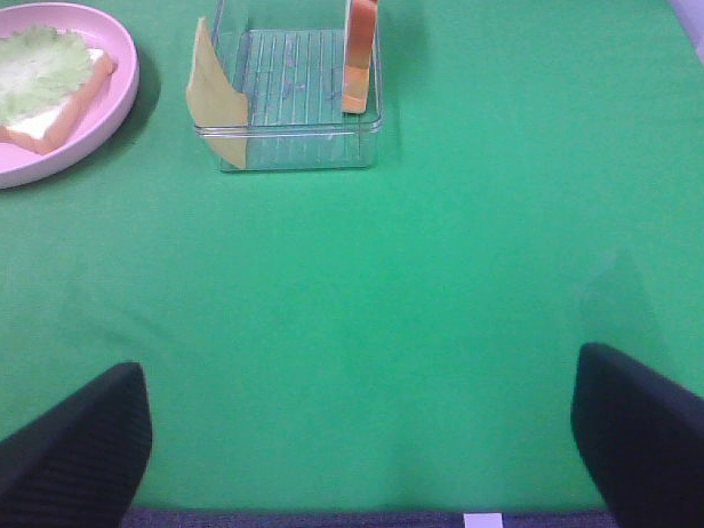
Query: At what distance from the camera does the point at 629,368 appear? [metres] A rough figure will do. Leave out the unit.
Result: 0.10
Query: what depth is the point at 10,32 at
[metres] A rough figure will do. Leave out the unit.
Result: 0.51
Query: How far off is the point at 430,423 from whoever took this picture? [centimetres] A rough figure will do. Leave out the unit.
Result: 33
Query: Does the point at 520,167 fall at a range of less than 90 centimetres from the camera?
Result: Yes.
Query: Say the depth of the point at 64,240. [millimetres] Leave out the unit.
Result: 407
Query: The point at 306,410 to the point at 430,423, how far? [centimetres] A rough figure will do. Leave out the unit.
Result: 7
